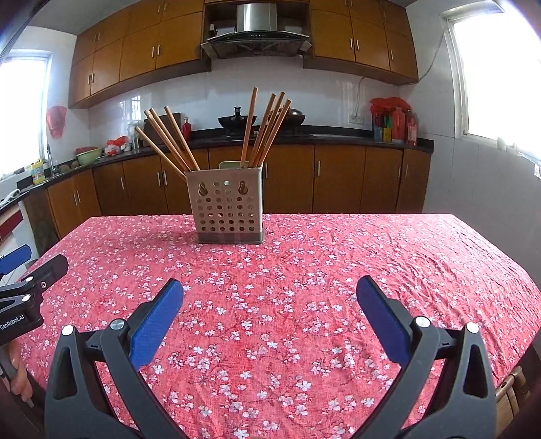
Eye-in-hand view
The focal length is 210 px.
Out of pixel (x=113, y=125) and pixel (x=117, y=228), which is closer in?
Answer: pixel (x=117, y=228)
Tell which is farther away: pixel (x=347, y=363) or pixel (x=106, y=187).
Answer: pixel (x=106, y=187)
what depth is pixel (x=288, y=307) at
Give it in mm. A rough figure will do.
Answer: 248
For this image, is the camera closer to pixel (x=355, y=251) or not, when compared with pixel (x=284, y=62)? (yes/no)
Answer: yes
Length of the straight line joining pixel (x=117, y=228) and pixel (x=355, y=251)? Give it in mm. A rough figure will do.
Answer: 570
